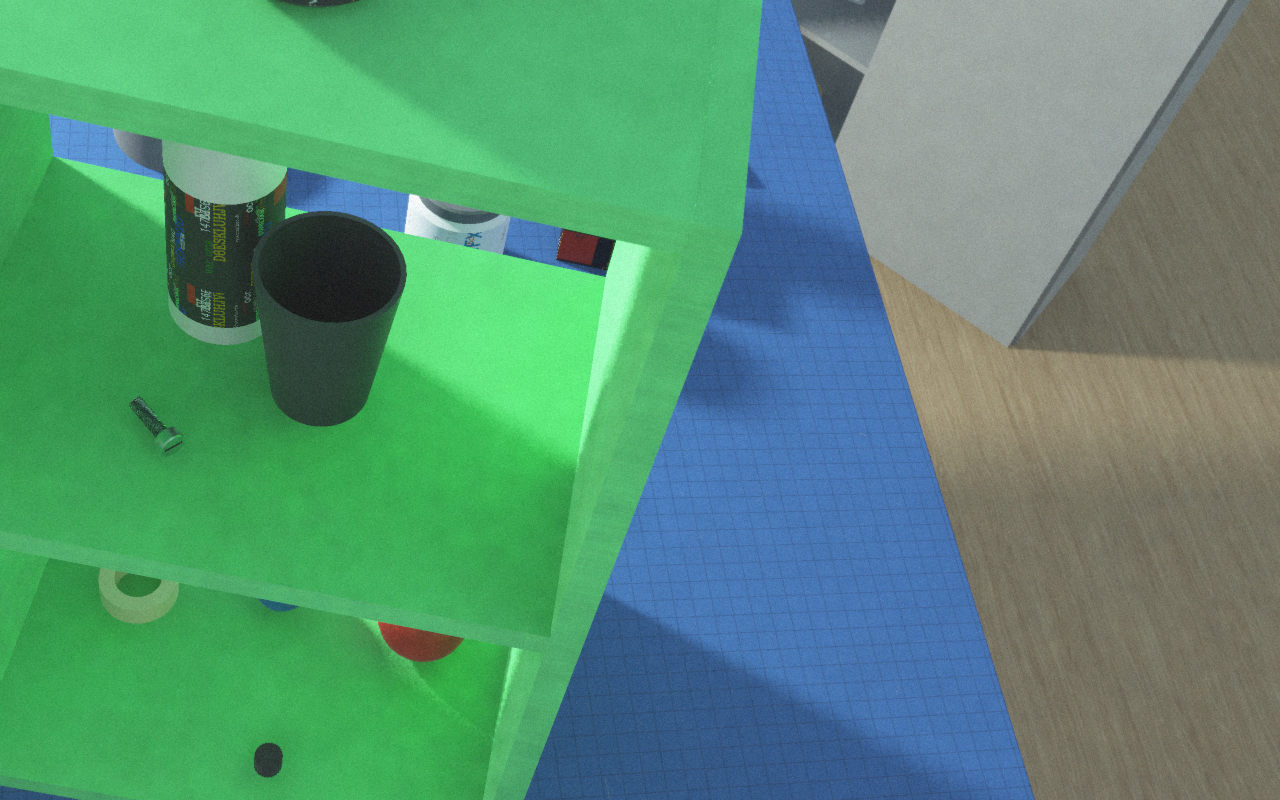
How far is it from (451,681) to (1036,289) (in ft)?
5.650

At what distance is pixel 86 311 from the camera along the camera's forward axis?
2.868 ft

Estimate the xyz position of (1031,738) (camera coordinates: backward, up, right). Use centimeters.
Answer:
(-229.9, -48.3, 55.9)

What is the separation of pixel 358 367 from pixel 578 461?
132 millimetres

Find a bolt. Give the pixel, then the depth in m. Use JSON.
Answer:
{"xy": [163, 434], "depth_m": 0.822}

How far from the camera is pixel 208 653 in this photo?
1.110 metres

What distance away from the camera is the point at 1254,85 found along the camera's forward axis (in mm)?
3324

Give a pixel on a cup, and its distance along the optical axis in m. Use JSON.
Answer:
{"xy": [328, 288], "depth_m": 0.855}

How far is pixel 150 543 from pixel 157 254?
0.189 m

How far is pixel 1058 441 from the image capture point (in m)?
2.640

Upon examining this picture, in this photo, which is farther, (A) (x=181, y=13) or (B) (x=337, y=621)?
(B) (x=337, y=621)

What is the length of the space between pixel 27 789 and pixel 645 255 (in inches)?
23.66

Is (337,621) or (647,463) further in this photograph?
(337,621)

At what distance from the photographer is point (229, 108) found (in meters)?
0.555

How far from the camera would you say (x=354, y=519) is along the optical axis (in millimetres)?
833

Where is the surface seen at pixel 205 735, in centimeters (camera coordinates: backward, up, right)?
(-107.5, -22.4, -29.0)

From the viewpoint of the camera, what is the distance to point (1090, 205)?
8.082ft

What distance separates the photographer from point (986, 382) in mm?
2683

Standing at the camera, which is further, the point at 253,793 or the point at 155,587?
the point at 155,587
